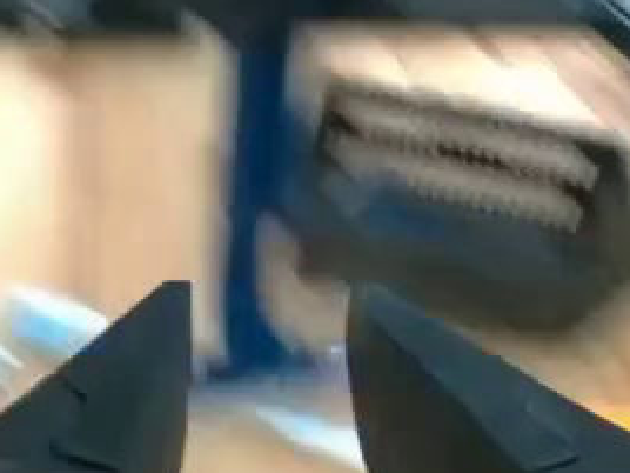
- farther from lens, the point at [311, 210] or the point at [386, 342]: the point at [311, 210]
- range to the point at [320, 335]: 334 mm
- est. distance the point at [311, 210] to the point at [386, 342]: 222 mm
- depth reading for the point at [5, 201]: 366 mm
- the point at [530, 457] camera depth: 65 mm
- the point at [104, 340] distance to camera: 82 mm
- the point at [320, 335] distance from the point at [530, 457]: 271 mm
